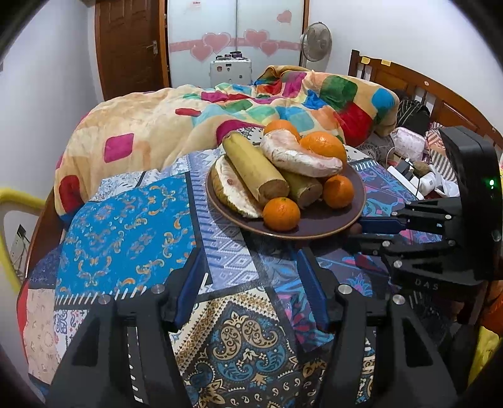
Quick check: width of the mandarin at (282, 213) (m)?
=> About 0.033 meters, judging by the image.
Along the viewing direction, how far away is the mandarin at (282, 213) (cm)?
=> The mandarin at (282, 213) sits about 16.4 centimeters away.
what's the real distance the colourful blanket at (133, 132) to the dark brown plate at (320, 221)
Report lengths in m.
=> Around 0.495 meters.
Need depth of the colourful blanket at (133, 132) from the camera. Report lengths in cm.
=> The colourful blanket at (133, 132) sits about 42.1 centimeters away.
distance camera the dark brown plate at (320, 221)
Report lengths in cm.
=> That's 18.6 centimeters.
